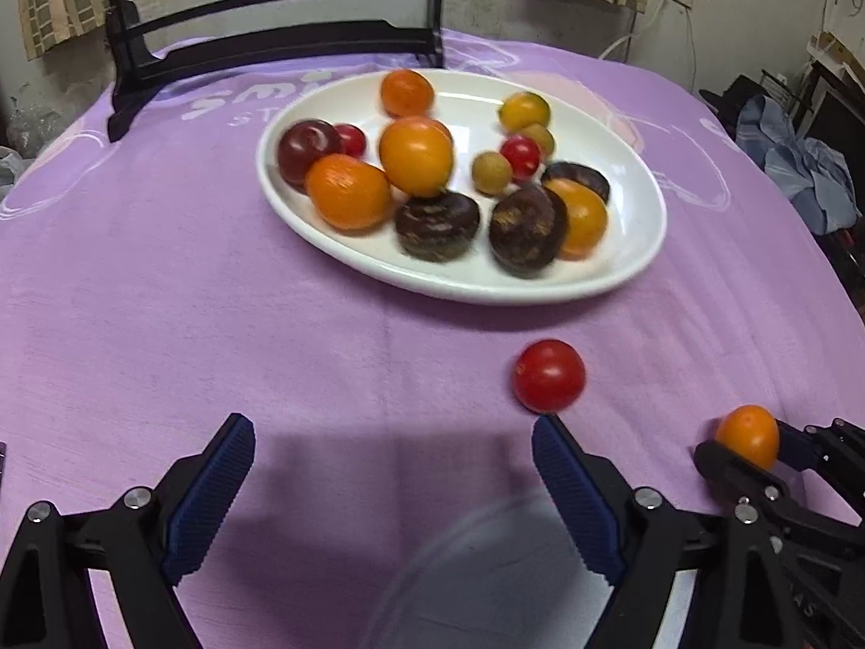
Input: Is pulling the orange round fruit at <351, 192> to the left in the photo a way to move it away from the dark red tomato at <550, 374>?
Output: Yes
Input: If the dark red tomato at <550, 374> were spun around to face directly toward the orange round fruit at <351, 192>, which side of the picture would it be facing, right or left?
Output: Left
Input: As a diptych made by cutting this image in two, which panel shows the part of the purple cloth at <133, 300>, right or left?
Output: Left
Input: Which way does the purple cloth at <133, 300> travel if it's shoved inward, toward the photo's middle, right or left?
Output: Right
